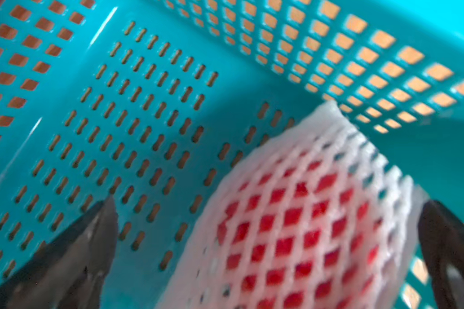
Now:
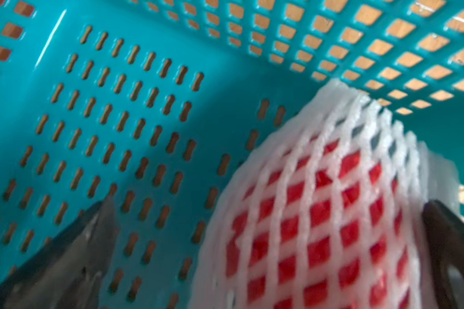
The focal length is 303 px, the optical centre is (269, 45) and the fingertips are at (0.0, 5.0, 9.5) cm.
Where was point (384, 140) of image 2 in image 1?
[362, 171]
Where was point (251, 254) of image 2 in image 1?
[234, 235]
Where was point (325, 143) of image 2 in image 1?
[310, 160]
